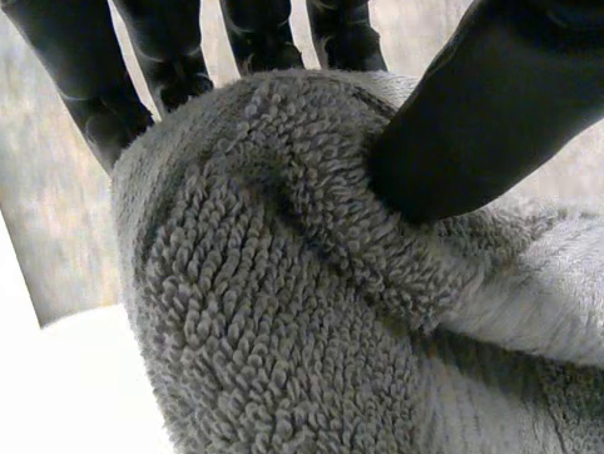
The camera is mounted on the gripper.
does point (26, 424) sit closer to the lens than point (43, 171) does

yes

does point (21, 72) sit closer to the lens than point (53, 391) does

no

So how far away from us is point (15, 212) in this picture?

About 59.5 cm from the camera.

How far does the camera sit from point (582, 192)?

63.7 cm, roughly.

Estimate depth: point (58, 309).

It's about 62.6 cm away.

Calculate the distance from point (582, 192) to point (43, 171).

67.8 cm

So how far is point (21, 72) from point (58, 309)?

My estimate is 28.4 cm.

